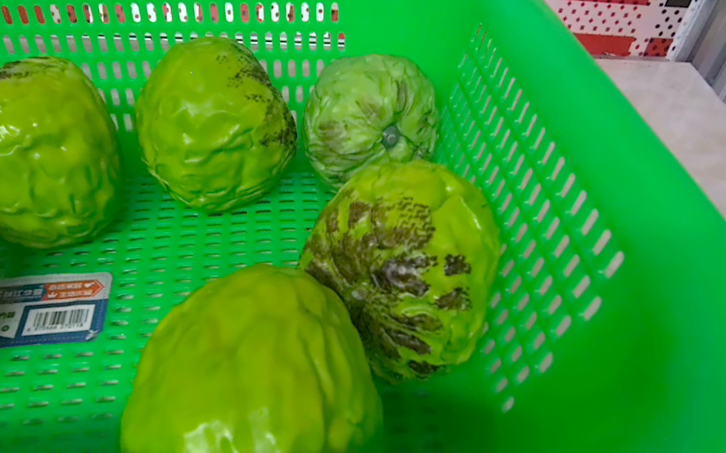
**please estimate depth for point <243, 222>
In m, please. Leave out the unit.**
0.245

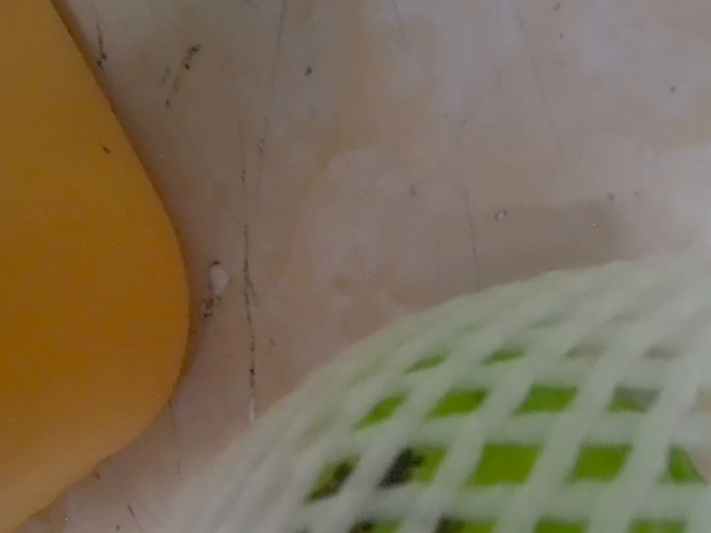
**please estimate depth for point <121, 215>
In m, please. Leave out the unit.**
0.137

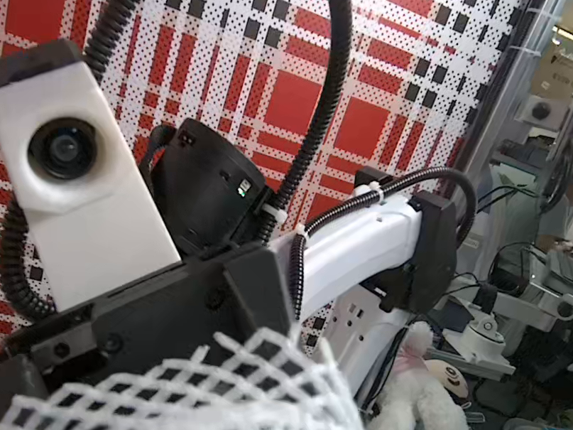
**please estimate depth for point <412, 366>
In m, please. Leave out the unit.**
0.940

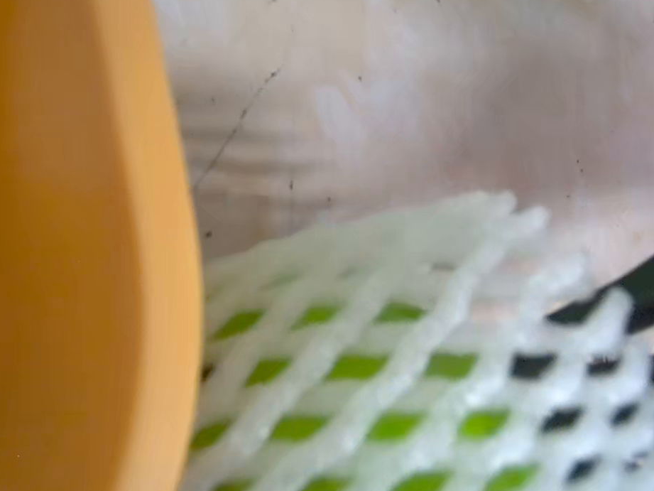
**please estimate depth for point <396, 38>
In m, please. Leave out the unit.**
0.165

